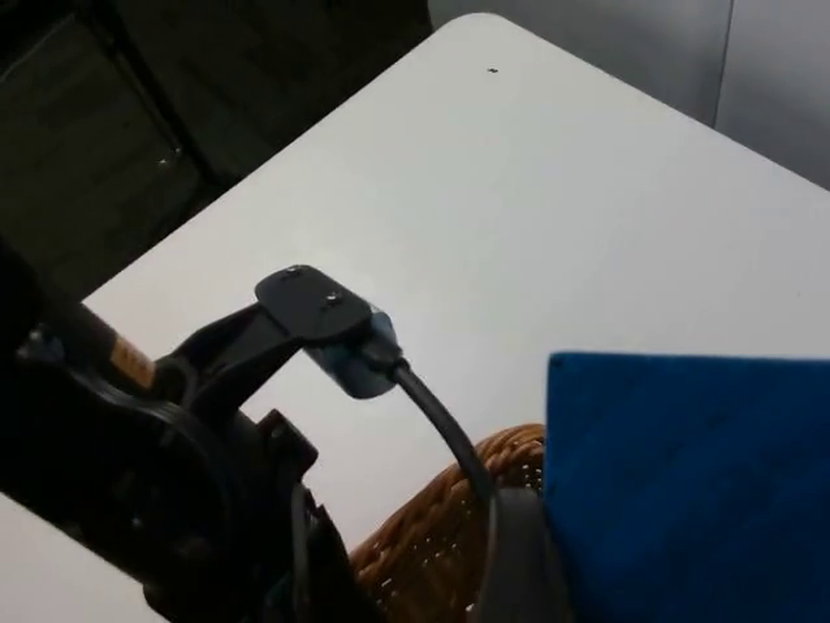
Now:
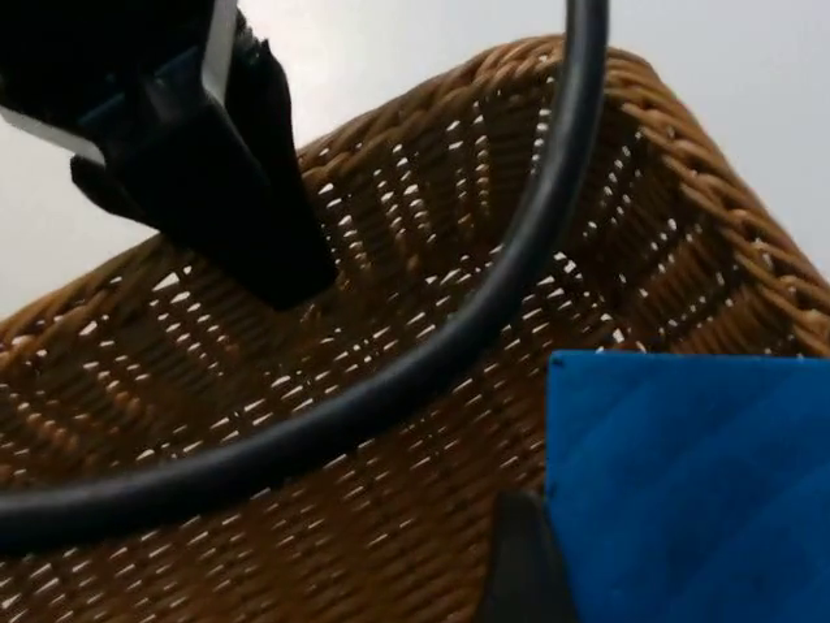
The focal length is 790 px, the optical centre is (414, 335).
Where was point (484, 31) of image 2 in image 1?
[490, 360]
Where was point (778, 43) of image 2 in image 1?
[731, 329]
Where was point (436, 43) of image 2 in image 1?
[454, 376]
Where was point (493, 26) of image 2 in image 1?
[497, 354]
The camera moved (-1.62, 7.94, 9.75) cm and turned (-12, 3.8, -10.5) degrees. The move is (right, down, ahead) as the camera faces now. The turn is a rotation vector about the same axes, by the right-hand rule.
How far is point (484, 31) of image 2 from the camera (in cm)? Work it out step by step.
Match in image 1: (490, 360)
Lens distortion: small
Corrected for the turn = (490, 360) rotated by (12, -3.8, 10.5) degrees = (448, 203)
Disparity in y = 203 − 31 = 172 px
Pixels from centre = 203 − 335 = -132 px
Depth = (focal length × move down − pixels from centre × move ahead) ÷ disparity = (790 × 7.94 − (-132) × 9.75) ÷ 172 = (6272.6 − (-1287)) ÷ 172 = 7559.6 ÷ 172 = 44.0 cm
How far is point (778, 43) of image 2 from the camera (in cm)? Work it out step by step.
Match in image 1: (731, 329)
Lens distortion: small
Corrected for the turn = (731, 329) rotated by (12, -3.8, 10.5) degrees = (687, 217)
Disparity in y = 217 − 43 = 174 px
Pixels from centre = 217 − 335 = -118 px
Depth = (focal length × move down − pixels from centre × move ahead) ÷ disparity = (790 × 7.94 − (-118) × 9.75) ÷ 174 = (6272.6 − (-1150.5)) ÷ 174 = 7423.1 ÷ 174 = 42.7 cm
